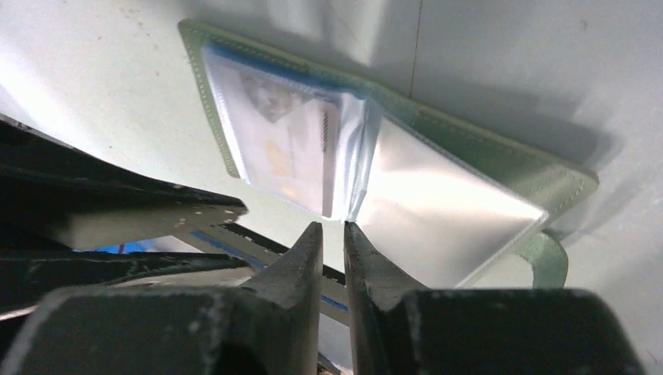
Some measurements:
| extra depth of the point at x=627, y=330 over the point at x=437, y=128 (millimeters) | 43 |
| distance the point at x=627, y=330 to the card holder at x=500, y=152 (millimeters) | 125 |
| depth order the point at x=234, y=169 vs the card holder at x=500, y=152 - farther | point at x=234, y=169 |
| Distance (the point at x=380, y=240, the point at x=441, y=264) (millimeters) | 36 |
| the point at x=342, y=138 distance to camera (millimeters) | 135 |
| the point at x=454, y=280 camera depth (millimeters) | 160 |
